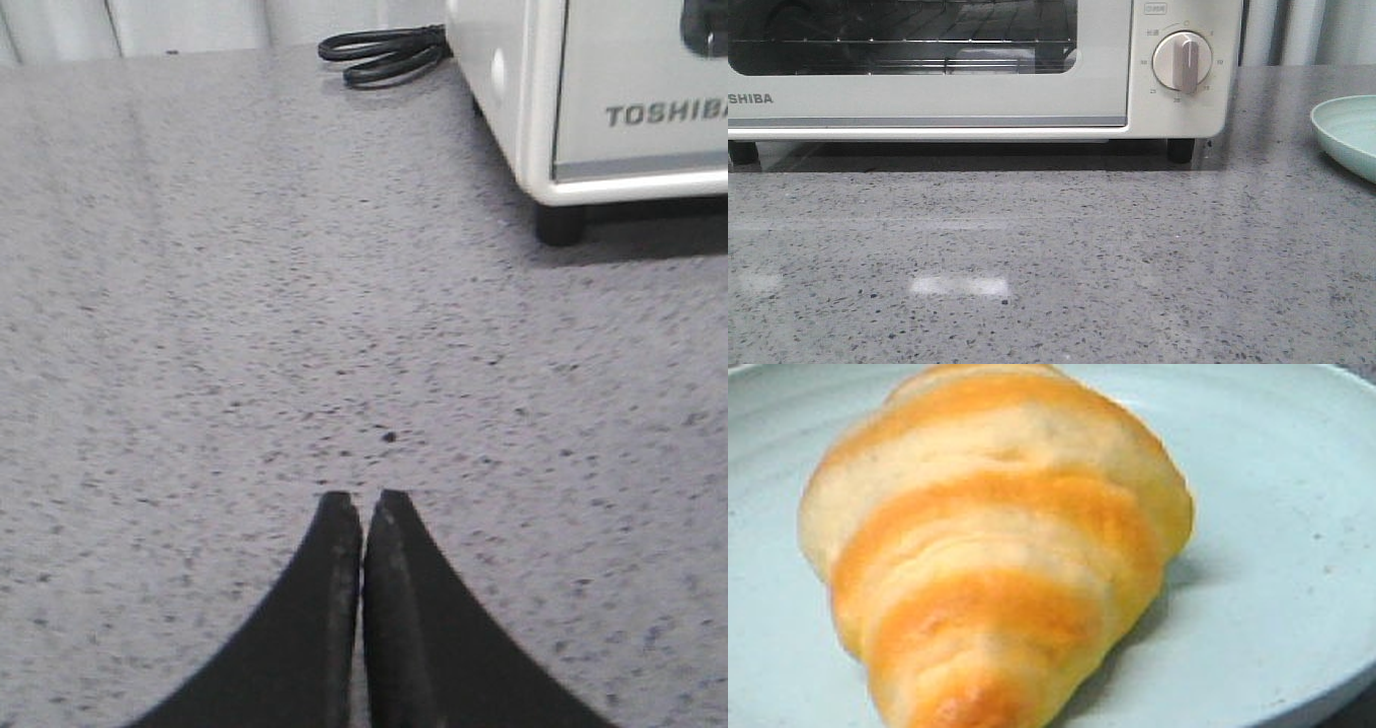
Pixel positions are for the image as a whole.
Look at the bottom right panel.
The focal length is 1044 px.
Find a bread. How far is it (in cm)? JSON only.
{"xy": [992, 542], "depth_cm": 19.4}
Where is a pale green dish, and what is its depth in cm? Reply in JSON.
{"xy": [1313, 512], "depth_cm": 26.1}
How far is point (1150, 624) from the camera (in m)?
0.23
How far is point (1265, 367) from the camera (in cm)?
28.6
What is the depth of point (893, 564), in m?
0.20
